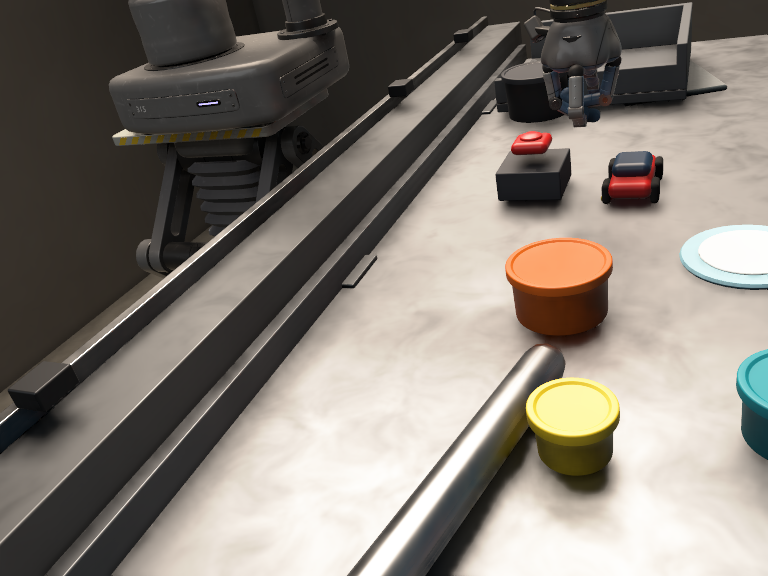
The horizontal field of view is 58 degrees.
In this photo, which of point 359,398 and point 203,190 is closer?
point 359,398

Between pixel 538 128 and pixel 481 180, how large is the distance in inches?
8.36

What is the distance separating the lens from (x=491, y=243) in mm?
796

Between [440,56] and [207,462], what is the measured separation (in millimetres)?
952

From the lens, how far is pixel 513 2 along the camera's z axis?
2.854 meters

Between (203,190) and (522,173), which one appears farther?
(203,190)

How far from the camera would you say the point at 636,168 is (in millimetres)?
805

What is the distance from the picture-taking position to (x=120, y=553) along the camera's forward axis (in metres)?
0.483

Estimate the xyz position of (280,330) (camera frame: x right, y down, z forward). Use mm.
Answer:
(-99, 41, 659)

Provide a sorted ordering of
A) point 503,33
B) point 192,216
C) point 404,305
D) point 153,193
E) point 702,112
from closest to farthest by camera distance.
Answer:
point 404,305 → point 702,112 → point 503,33 → point 153,193 → point 192,216

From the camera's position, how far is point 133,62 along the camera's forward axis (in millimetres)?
2617

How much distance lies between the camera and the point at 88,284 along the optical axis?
2461 mm

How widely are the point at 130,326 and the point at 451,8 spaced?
271.1 cm

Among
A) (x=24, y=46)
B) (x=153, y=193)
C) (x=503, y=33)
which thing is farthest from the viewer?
(x=153, y=193)

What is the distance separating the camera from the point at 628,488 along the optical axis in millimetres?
456

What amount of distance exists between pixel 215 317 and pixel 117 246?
84.68 inches

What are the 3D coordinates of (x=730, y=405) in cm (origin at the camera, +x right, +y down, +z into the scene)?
(25.3, 8.6, 50.4)

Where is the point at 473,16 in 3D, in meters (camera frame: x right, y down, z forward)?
(0.382, -1.159, 2.944)

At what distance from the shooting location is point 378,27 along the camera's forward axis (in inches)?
123.01

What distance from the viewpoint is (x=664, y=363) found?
55.8 centimetres

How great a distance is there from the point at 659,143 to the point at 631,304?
0.420 m

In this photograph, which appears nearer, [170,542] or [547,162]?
[170,542]

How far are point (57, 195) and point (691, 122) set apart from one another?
2.039 meters
